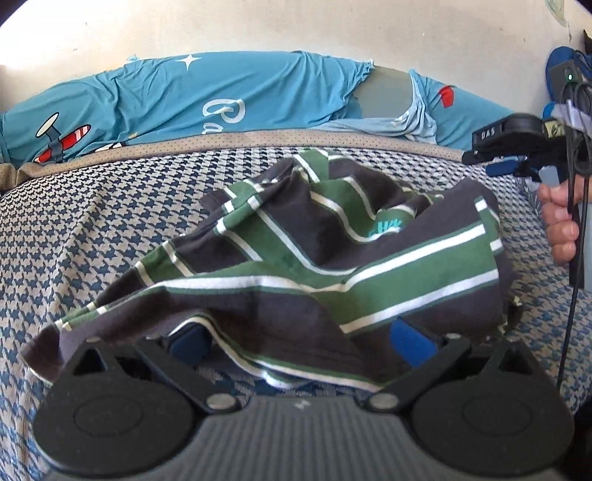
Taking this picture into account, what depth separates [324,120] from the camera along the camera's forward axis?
46.0cm

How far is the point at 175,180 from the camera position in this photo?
0.338 metres

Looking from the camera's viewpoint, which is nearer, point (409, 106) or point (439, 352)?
point (439, 352)

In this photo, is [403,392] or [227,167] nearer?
[403,392]

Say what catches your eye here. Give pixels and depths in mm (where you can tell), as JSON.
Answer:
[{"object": "blue sheet", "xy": [184, 96], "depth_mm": 397}, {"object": "wall", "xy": [296, 26], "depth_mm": 422}, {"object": "striped shirt", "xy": [326, 252]}, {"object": "bed", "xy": [110, 221], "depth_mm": 266}]

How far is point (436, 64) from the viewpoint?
19.85 inches

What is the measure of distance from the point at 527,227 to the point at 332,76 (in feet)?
1.443

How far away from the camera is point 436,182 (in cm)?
39.8

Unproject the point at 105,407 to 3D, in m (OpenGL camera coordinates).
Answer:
(-0.049, -0.038, -0.048)

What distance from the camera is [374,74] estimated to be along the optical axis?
446 millimetres

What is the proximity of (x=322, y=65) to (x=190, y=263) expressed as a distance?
1.433 feet

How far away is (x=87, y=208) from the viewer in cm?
26.7

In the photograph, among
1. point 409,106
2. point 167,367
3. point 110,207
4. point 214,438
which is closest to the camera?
point 214,438

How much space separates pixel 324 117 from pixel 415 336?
1.491 ft

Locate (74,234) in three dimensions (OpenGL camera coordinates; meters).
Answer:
(-0.254, 0.024, -0.230)

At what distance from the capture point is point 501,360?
0.220 feet

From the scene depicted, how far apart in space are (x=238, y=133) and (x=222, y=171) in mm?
121

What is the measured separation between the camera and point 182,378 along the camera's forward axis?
6.7 centimetres
